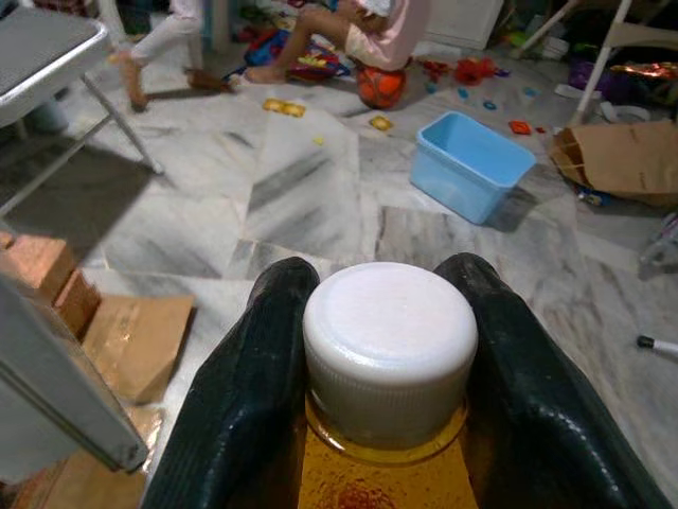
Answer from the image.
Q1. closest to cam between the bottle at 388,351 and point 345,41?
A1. The bottle at 388,351.

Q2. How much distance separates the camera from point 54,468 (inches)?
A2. 27.9 inches.

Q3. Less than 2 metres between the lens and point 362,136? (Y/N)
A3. Y.

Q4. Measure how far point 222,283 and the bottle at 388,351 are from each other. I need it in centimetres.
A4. 96.8 centimetres.

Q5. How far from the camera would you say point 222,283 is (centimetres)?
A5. 98.6 centimetres.

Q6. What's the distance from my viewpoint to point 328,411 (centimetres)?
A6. 6.6 centimetres.

